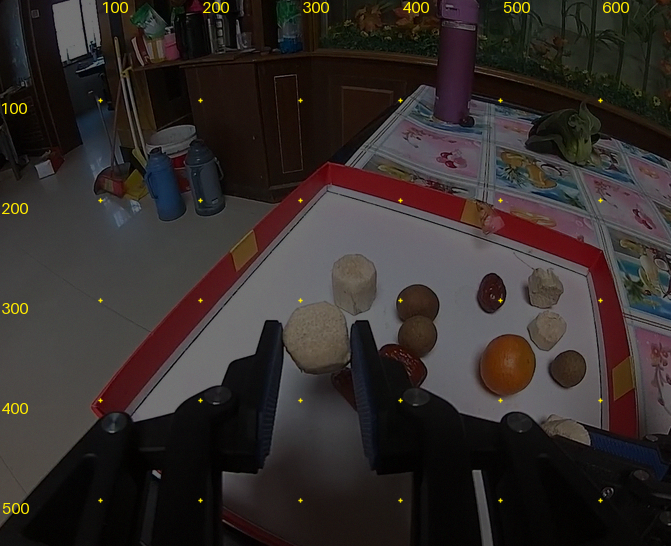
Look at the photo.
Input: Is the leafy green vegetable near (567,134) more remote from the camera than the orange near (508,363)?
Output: yes
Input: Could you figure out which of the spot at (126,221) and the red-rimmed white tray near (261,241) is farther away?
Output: the spot at (126,221)
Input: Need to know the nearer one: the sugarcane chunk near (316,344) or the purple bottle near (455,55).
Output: the sugarcane chunk
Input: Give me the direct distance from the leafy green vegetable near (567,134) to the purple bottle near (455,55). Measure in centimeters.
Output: 20.6 centimetres
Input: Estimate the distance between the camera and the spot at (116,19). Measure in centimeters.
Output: 121.7 centimetres
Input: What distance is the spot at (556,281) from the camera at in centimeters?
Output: 20.0 centimetres
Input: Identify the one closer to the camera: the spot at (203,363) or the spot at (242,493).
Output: the spot at (242,493)
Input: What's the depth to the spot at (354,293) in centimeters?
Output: 19.1 centimetres
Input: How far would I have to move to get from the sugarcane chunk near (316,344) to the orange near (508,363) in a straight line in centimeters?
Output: 10.3 centimetres
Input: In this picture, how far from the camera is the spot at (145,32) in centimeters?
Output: 121.6 centimetres
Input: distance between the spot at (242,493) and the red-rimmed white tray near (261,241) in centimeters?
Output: 15.7 centimetres
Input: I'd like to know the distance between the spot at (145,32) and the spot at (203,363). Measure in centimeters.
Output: 184.1 centimetres
